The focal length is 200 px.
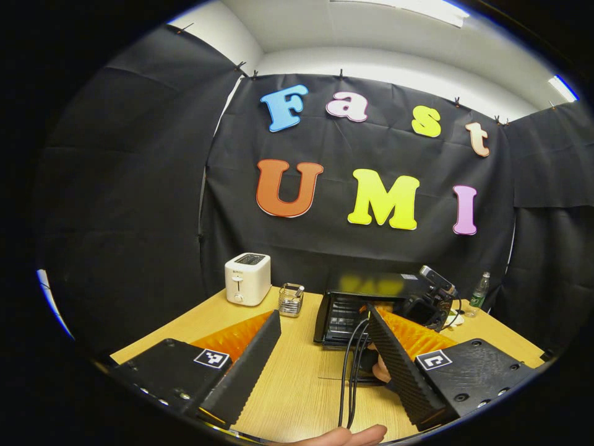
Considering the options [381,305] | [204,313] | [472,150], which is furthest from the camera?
[472,150]

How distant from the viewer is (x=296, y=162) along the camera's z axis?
2.784ft

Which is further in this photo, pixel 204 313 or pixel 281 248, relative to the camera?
pixel 281 248

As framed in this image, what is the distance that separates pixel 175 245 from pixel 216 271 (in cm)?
26.1

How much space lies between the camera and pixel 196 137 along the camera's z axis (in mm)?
732

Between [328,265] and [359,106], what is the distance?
0.904m

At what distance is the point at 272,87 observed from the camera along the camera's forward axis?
33.53 inches

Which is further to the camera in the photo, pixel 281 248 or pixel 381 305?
pixel 281 248

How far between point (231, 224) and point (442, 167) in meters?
1.066

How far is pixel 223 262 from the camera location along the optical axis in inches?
34.84

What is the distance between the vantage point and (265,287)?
64.1cm

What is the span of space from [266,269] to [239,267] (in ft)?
0.410

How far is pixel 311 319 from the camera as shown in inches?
20.77

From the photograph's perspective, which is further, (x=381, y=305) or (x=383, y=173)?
(x=383, y=173)

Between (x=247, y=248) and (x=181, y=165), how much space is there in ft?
1.680

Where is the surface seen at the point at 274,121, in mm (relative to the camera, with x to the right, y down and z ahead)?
(-132, -563, 857)

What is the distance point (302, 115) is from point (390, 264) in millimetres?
897

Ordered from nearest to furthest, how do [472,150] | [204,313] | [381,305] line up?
[381,305] < [204,313] < [472,150]

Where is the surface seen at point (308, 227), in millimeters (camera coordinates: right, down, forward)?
(47, 22, 826)

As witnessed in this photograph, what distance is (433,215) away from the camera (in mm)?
741

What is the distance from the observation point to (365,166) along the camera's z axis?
2.660ft

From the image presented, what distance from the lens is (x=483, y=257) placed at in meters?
0.654

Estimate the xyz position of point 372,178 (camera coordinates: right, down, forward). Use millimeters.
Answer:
(321, -225, 794)
